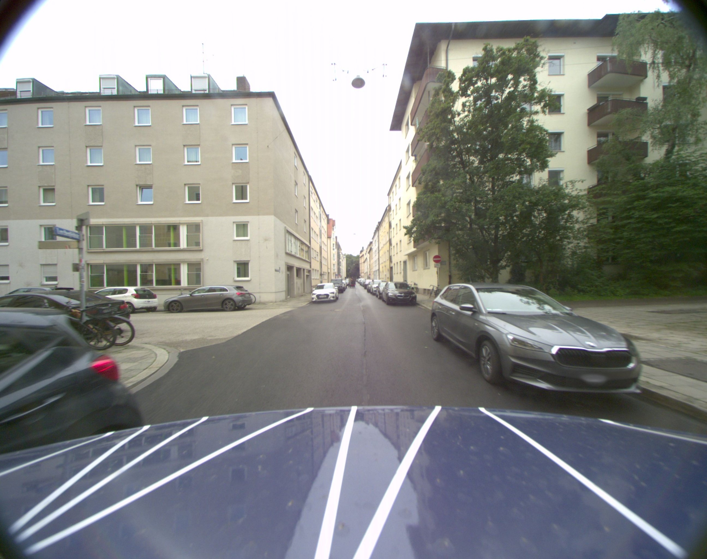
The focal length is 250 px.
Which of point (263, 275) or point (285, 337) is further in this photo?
point (263, 275)

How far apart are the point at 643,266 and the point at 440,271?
10.2 meters

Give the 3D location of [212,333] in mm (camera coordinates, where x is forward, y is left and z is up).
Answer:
(8124, 4645, -1663)

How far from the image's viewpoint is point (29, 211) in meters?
17.5

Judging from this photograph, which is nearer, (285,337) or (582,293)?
(285,337)

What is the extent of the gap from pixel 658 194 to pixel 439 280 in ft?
37.0

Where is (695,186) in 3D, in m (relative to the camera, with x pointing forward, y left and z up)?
(11.65, -15.98, 4.50)

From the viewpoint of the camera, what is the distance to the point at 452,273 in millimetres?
18154

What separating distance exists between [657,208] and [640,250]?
7.01 feet

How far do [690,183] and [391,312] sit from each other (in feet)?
51.0

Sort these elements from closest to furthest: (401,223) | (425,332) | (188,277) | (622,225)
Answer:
(425,332)
(622,225)
(188,277)
(401,223)

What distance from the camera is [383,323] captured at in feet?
30.4

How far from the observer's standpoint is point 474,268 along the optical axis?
51.0ft

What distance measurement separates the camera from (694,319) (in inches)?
312

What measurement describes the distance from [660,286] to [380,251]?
46514mm

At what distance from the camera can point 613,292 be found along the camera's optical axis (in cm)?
1321

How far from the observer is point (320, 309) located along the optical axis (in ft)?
47.3

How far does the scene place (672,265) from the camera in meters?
12.9

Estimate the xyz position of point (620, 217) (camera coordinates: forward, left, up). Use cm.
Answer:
(1493, -1600, 386)

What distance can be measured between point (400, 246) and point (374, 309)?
21104 millimetres

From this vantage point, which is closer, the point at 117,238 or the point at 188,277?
the point at 188,277

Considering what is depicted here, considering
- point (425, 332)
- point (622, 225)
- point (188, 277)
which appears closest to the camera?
point (425, 332)

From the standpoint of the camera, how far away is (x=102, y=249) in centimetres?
1744
